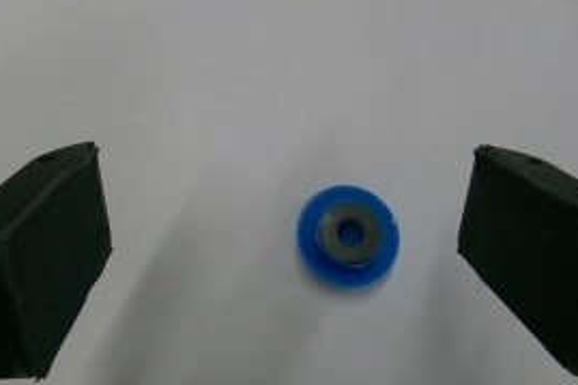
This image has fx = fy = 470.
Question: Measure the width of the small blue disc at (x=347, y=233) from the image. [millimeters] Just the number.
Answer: 29

